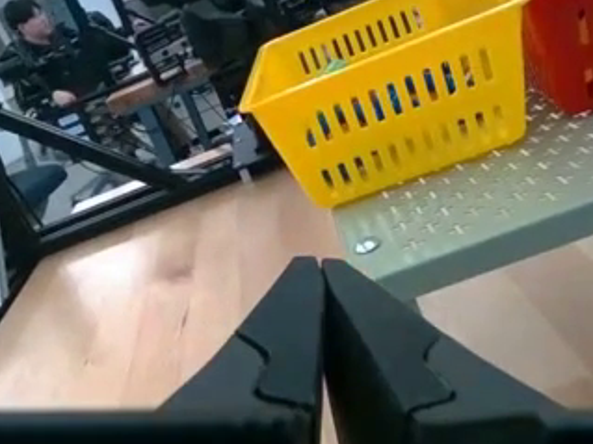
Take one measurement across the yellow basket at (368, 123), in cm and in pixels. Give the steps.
Actual span ≈ 9.9 cm
Edge pixels: (269, 137), (519, 40)
Span in the image = √((519 - 269)² + (137 - 40)²) = 268 px
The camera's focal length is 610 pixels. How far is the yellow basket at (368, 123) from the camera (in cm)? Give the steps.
Depth = focal length × actual span / span in the image = 610 × 9.9 / 268 = 22.5 cm
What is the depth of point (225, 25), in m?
0.549
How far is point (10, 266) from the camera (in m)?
0.757
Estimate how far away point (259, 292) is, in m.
0.495
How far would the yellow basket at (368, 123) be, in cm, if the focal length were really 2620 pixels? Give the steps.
Depth = focal length × actual span / span in the image = 2620 × 9.9 / 268 = 96.8 cm
